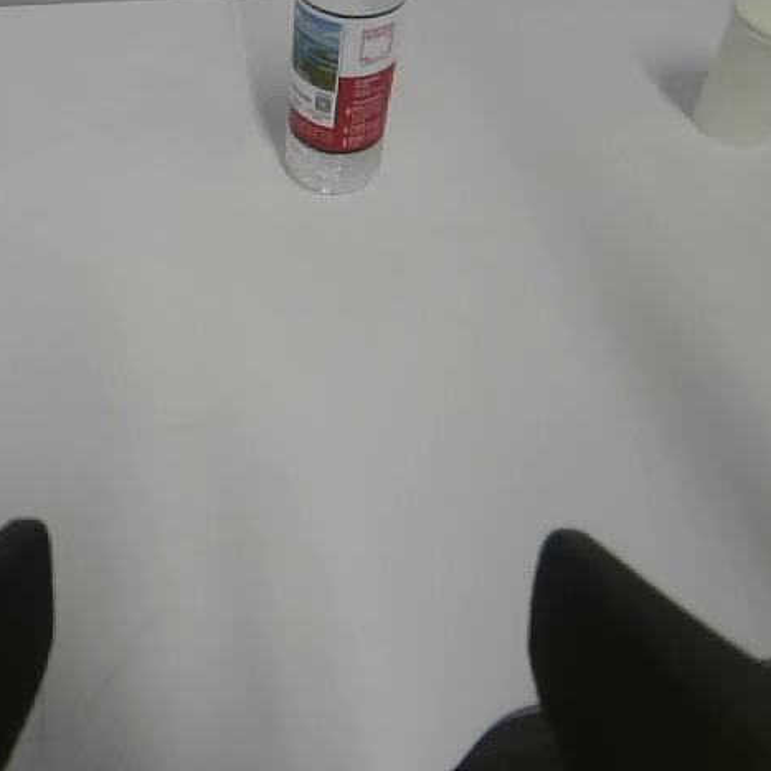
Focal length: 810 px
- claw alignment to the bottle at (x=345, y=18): Right by 0.027 m and up by 0.080 m
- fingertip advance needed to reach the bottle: 0.364 m
